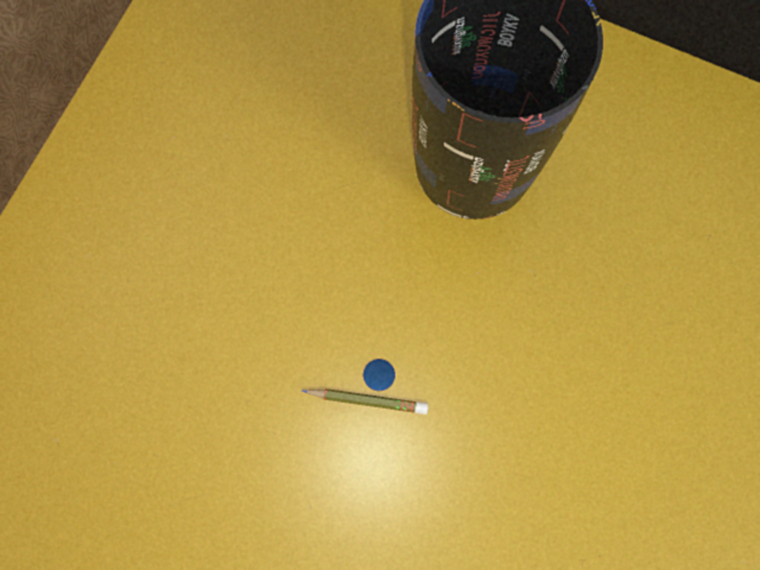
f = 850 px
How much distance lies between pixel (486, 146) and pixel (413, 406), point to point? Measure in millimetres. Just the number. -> 214
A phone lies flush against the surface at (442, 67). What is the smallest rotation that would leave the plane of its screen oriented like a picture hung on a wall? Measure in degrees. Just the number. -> 3
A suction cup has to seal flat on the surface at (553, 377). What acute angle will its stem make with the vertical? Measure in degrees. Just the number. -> 0
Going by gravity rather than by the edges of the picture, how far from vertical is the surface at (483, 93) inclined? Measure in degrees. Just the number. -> 4
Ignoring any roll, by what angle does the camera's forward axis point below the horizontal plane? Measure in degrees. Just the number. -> 75
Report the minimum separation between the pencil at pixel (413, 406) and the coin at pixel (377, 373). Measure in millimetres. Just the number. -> 5
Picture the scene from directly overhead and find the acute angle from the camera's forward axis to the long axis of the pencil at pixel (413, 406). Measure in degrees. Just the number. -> 82
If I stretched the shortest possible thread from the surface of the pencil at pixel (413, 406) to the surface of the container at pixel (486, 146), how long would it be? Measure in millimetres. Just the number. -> 153
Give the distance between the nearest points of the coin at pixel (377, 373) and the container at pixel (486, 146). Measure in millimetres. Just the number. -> 131
